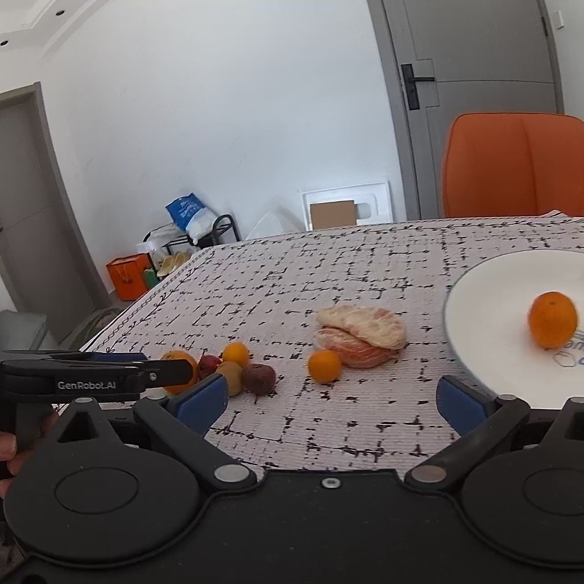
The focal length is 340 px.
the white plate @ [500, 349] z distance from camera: 22.2 centimetres
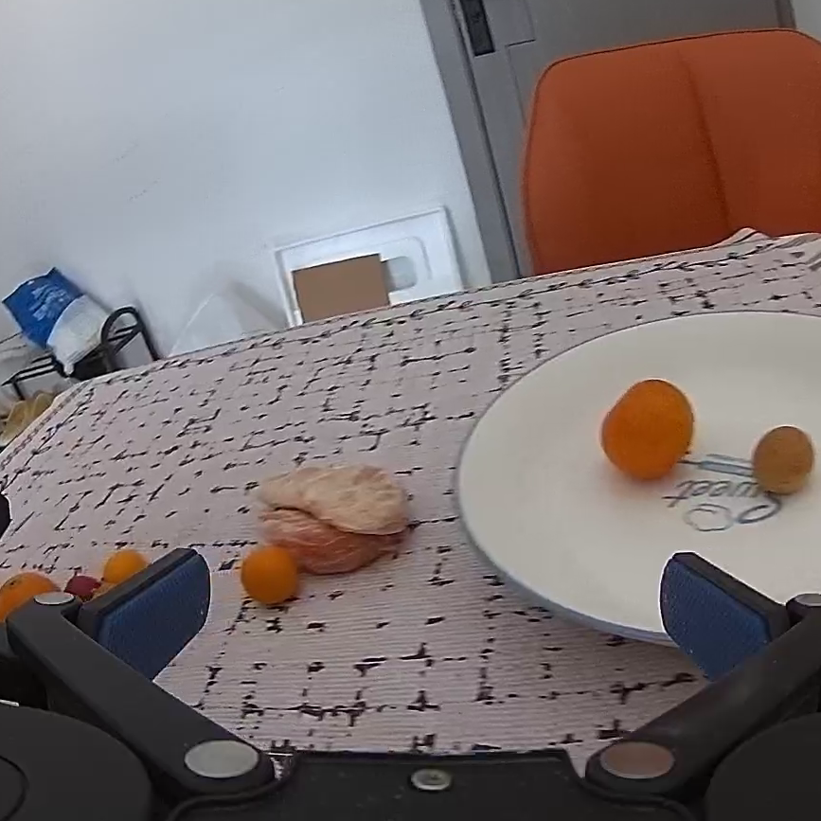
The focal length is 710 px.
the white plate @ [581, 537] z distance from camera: 26.5 centimetres
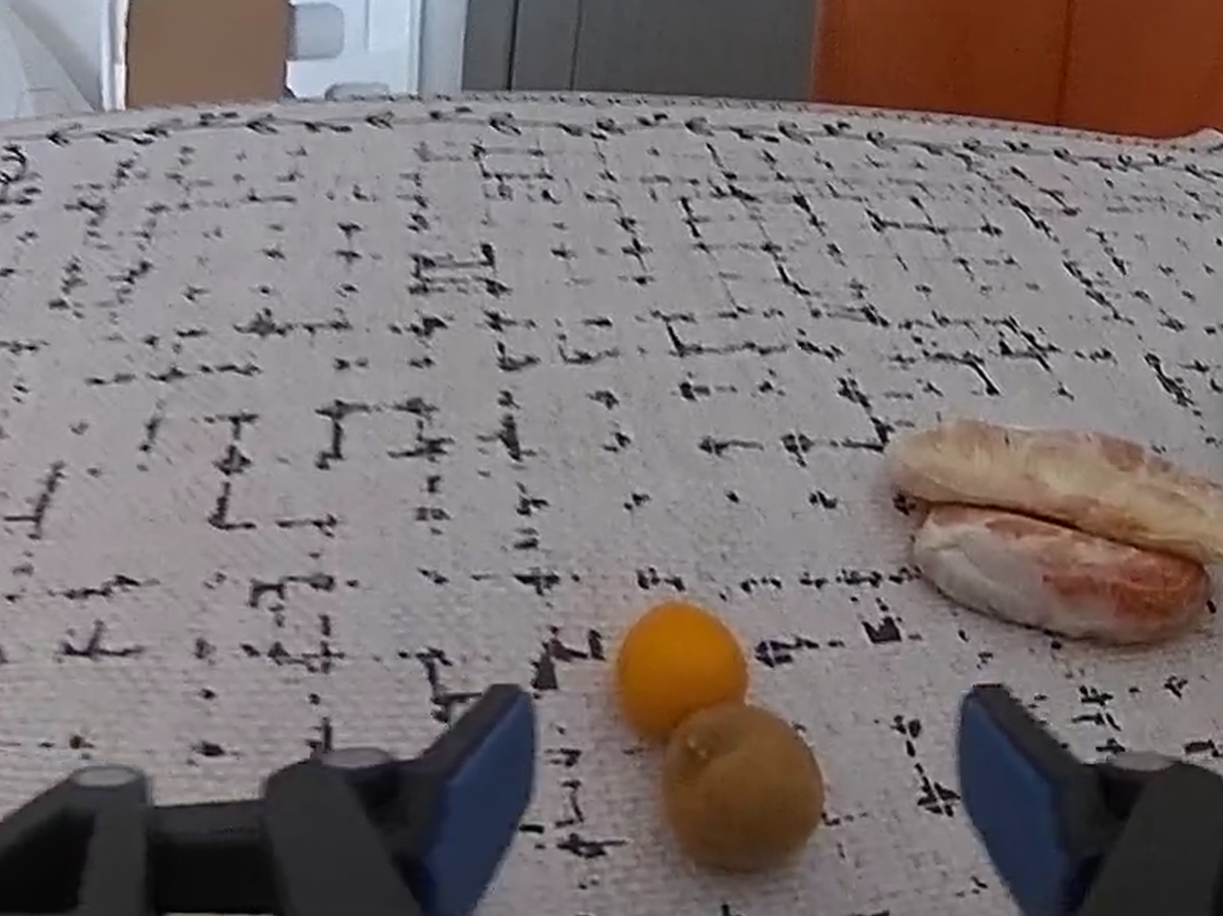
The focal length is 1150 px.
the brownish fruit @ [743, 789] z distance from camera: 17.5 centimetres
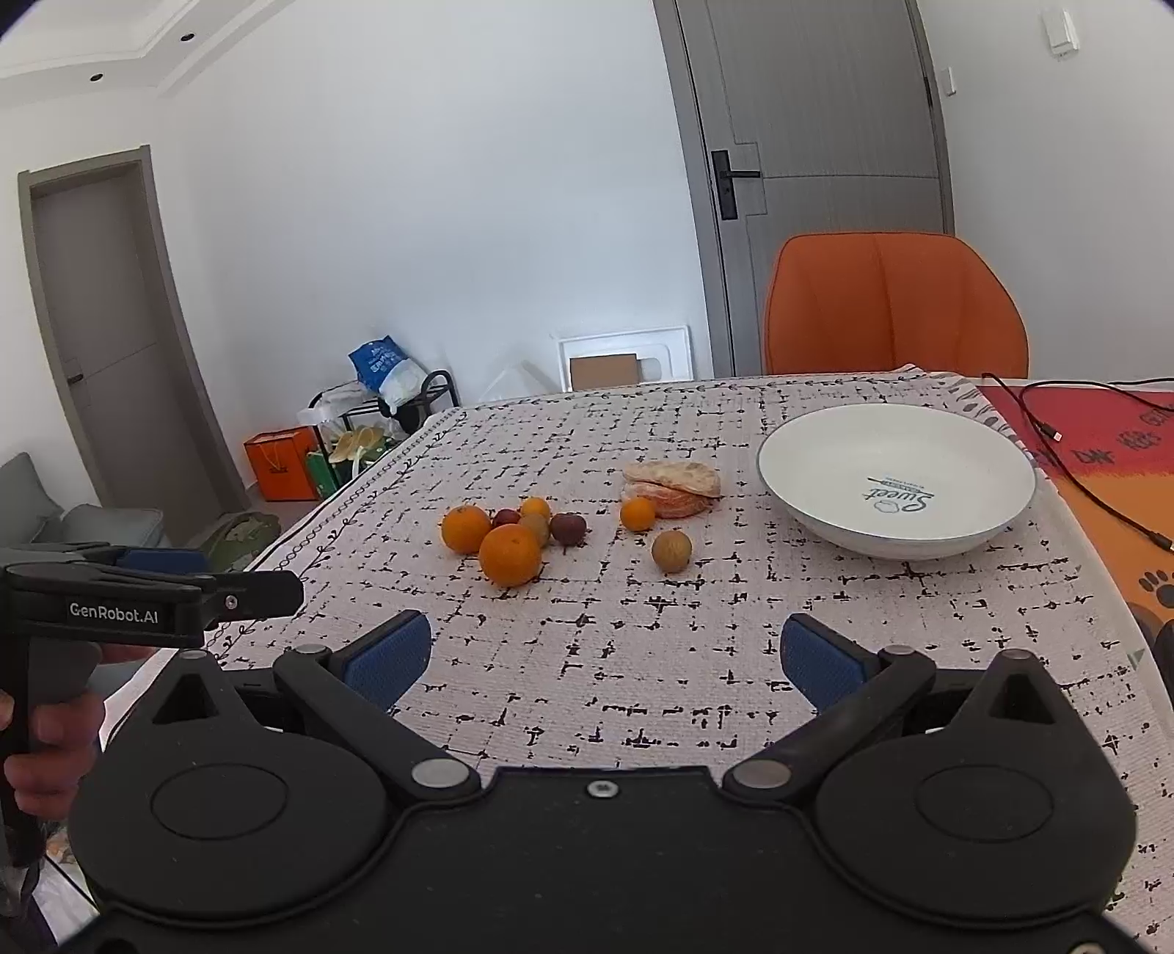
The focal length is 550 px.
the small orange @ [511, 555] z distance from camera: 34.9 centimetres
